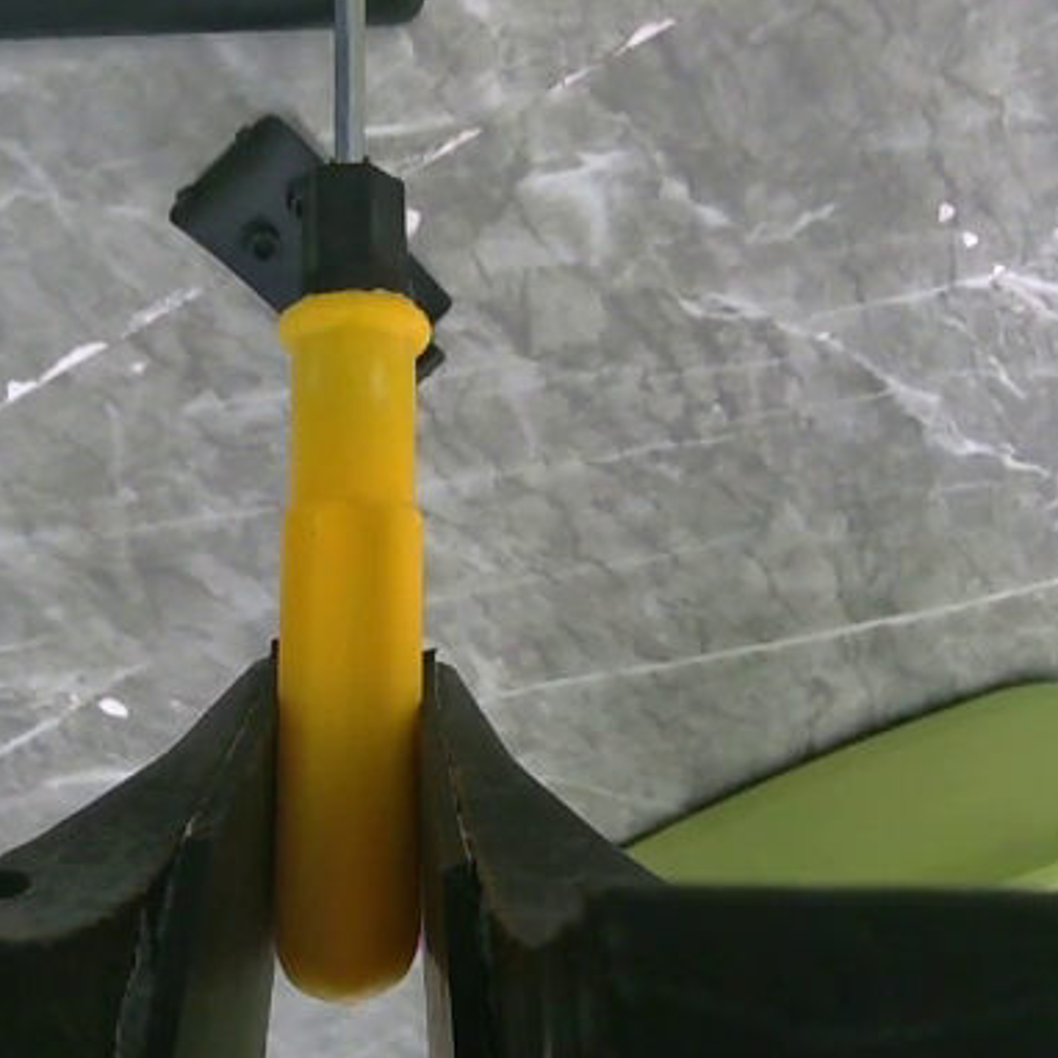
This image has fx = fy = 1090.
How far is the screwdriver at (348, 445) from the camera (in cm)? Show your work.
Real size ≈ 1.4 cm
Opposite edges: (290, 445), (412, 446)
Size in the image = √((412 − 290)² + (446 − 445)²) = 122 px
Depth = focal length × real size ÷ size in the image = 1090 × 1.4 ÷ 122 = 12.5 cm
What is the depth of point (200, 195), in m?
0.202
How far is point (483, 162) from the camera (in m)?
0.211
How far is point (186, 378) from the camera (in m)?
0.227
